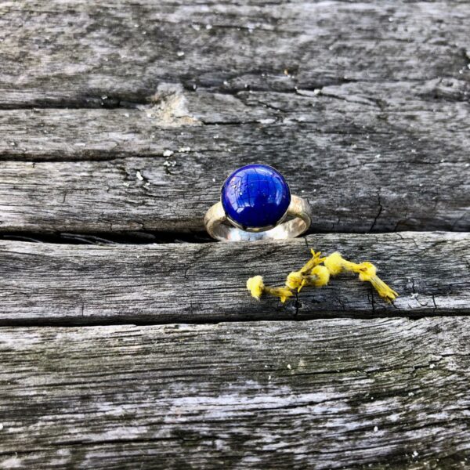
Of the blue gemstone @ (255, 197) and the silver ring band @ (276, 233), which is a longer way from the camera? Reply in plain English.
Of the blue gemstone @ (255, 197) and the silver ring band @ (276, 233), the more distant from the viewpoint is the silver ring band.

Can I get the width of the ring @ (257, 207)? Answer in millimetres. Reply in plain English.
Width-wise, the ring @ (257, 207) comes in at 20 mm.

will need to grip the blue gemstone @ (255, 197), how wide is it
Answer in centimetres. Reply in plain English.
In reality, the blue gemstone @ (255, 197) is 1.4 cm wide.

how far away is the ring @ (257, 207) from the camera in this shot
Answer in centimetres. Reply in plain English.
Seen from the camera, the ring @ (257, 207) lies at a depth of 14.4 cm.

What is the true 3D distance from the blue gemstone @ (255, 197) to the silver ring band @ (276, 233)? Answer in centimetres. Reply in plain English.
Straight-line distance, the blue gemstone @ (255, 197) to the silver ring band @ (276, 233): 2.4 cm.

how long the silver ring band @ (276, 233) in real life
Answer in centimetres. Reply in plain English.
The span of the silver ring band @ (276, 233) along its longest direction is 2.2 cm.

